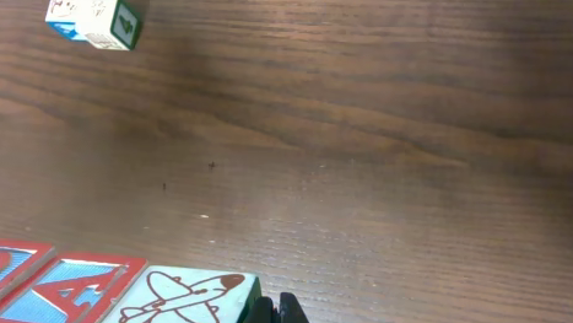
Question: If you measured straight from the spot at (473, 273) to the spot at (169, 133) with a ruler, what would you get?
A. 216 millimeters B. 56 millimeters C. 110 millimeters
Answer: A

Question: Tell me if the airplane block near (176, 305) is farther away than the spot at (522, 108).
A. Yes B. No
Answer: B

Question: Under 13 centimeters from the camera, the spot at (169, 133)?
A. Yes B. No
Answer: B

